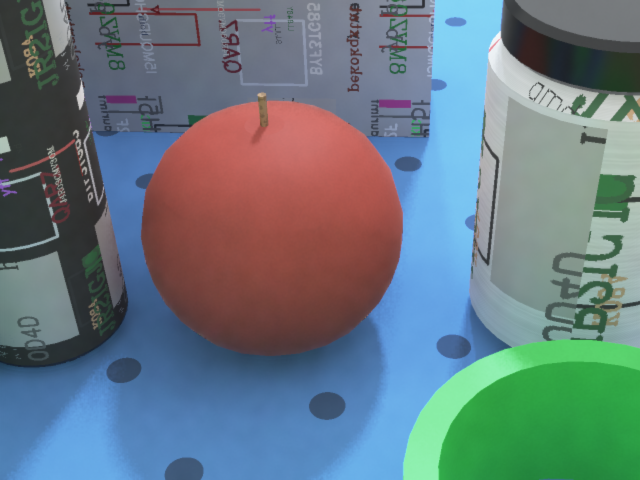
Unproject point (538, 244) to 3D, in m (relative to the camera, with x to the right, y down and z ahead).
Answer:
(0.064, 0.001, 0.276)

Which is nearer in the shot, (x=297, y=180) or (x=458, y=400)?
(x=458, y=400)

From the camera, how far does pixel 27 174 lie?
0.267 meters

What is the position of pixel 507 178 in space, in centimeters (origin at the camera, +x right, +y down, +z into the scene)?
(5.4, -1.8, 27.4)

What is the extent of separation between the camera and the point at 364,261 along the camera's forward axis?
0.278 m

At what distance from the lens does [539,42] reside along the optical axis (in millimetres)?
246

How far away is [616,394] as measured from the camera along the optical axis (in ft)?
0.812

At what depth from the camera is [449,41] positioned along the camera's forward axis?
48.9 cm

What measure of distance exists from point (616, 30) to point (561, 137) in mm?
31

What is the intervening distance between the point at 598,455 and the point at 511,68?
0.361 feet

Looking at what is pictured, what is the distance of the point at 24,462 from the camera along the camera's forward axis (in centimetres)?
28.4

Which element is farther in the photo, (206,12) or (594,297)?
(206,12)

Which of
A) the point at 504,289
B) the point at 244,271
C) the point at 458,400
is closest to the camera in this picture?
the point at 458,400

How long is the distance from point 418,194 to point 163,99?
0.122m

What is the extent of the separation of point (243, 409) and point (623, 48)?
0.508 ft

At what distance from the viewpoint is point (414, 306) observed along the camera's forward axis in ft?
1.089

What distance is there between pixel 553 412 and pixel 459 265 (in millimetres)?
101

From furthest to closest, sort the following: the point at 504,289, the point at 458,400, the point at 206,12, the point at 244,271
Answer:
the point at 206,12 → the point at 504,289 → the point at 244,271 → the point at 458,400

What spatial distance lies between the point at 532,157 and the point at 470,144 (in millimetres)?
151

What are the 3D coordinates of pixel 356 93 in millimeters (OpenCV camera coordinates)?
(16, -63, 406)

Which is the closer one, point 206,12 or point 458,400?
point 458,400

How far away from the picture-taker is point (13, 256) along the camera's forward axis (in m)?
0.281

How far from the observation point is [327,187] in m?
0.271
